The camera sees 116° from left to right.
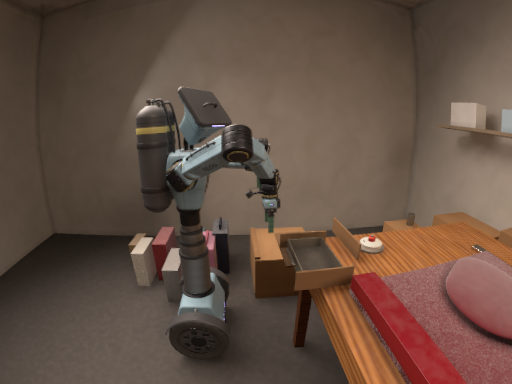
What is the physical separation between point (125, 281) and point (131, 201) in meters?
1.08

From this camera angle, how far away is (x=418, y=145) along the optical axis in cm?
274.9

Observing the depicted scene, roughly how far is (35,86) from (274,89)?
9.973 feet

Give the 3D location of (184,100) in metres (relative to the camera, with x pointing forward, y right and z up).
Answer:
(0.957, -0.290, 0.372)

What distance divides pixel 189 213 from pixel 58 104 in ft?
8.63

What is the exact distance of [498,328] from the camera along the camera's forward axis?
0.41 meters

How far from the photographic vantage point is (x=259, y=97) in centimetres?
254.3

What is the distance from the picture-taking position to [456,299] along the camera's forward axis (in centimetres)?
57.9

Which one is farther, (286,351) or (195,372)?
(286,351)

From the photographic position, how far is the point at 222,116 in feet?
3.73

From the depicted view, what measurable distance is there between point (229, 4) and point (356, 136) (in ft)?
6.82

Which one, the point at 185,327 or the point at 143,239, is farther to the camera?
the point at 143,239

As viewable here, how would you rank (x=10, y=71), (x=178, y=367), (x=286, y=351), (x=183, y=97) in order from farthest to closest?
1. (x=10, y=71)
2. (x=286, y=351)
3. (x=178, y=367)
4. (x=183, y=97)

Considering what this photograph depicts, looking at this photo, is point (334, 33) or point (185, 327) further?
point (334, 33)

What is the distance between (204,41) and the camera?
2321 millimetres

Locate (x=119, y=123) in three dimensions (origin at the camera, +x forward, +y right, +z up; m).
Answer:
(2.467, -1.516, 0.761)

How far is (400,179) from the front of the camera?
9.669 feet

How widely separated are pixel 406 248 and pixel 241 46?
2.40m

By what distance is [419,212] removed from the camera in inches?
109.59

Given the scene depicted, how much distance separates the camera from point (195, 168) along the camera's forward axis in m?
0.83

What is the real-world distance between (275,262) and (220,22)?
2.42 metres

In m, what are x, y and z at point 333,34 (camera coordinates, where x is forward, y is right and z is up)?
(2.397, 0.877, 1.783)

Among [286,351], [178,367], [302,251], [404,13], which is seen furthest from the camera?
[404,13]
